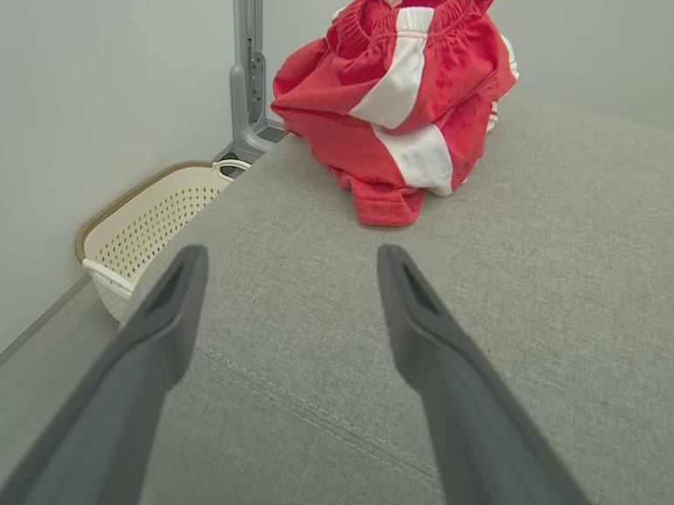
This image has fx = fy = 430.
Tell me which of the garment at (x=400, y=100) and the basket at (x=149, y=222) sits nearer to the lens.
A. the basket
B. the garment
B.

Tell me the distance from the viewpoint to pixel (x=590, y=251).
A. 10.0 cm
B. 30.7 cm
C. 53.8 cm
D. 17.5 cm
B.

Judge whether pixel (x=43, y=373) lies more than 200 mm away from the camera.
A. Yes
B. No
A.

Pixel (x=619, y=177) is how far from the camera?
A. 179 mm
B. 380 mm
B.

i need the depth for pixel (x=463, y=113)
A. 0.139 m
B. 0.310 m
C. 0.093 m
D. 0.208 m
B.

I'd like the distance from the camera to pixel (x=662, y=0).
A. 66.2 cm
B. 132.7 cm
A.

